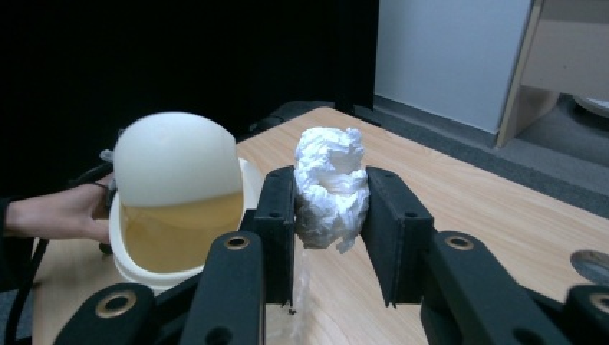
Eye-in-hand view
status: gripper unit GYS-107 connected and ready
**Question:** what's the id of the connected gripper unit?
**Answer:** the connected gripper unit is GYS-107.

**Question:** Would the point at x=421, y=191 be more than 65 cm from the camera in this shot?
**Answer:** No

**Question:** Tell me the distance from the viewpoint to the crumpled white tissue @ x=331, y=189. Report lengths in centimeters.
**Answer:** 9.8

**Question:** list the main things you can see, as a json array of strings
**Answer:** ["black gripper jaws", "crumpled white tissue or paper", "white bin-like container", "person's hand", "wooden table", "black curtain or backdrop", "grey carpet"]

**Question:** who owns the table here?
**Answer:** i can't tell who owns the table from a photo.

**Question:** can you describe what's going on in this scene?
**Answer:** a black gripper is holding a crumpled white wad of tissue or paper above a light wooden table. on the left, someone's hand is by a white container with a rounded top. behind that it's mostly black, with a pale wall and grey carpet to the right.

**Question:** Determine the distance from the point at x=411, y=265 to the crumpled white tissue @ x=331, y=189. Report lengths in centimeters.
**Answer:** 3.3

